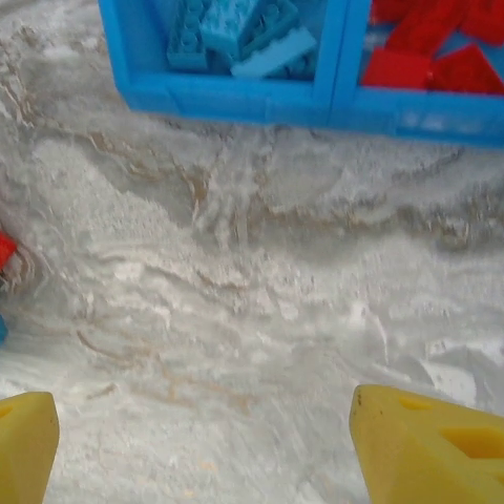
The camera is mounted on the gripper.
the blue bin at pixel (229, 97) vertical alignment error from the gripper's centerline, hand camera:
up: 0.049 m
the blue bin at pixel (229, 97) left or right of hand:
right
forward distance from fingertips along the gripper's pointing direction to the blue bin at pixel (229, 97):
0.229 m
